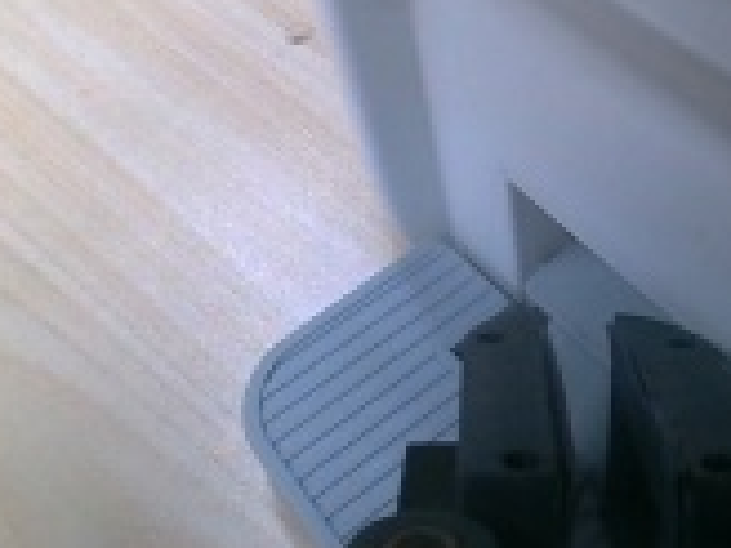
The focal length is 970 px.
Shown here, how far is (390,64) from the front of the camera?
0.322ft

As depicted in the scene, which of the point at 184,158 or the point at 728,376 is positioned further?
the point at 184,158

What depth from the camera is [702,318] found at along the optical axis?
0.09 metres

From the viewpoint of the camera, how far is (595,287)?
11.2 centimetres

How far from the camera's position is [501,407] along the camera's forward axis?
0.08m

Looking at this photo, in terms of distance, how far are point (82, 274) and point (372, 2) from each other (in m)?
0.08

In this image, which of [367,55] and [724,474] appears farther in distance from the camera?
[367,55]

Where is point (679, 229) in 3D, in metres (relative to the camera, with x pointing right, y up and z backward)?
(0.028, 0.004, -0.083)

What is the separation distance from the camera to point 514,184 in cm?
10.1

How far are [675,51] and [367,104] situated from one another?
0.04 meters

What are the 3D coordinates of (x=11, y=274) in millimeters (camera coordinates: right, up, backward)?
(-54, 0, -160)

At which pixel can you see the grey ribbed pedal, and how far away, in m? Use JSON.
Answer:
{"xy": [363, 407], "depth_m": 0.109}

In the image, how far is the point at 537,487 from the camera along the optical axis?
0.244 ft

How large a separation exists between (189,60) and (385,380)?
9.7 cm

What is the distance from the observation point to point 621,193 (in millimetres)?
85

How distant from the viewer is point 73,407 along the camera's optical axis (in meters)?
0.14

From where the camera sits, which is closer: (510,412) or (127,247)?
(510,412)

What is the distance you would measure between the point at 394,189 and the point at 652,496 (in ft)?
0.19
